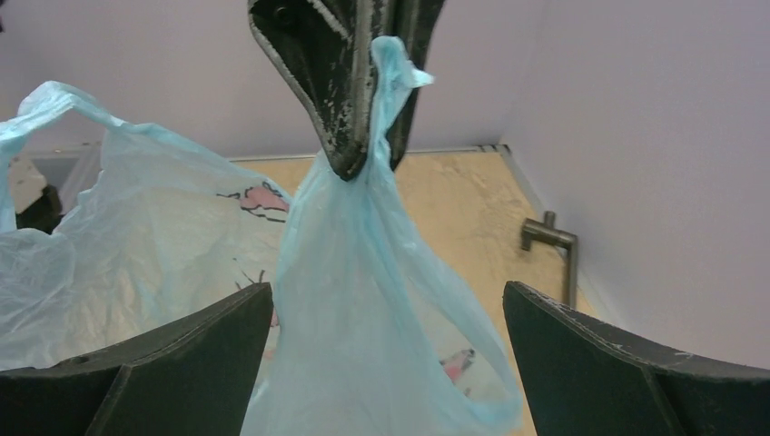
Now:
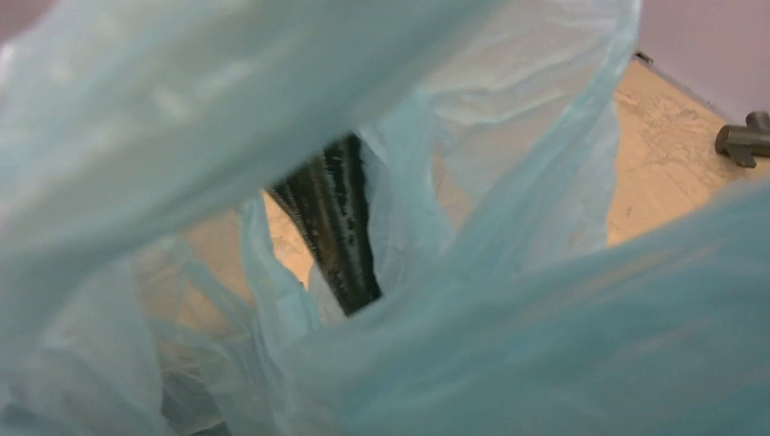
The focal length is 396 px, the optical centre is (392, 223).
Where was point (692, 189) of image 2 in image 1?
[494, 258]
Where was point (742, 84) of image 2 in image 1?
[549, 189]
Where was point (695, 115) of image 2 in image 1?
[519, 204]
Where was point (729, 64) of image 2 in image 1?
[545, 173]
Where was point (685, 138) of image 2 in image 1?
[505, 220]
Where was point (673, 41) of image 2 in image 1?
[522, 145]
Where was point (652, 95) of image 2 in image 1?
[498, 183]
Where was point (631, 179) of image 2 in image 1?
[460, 245]
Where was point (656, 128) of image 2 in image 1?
[491, 209]
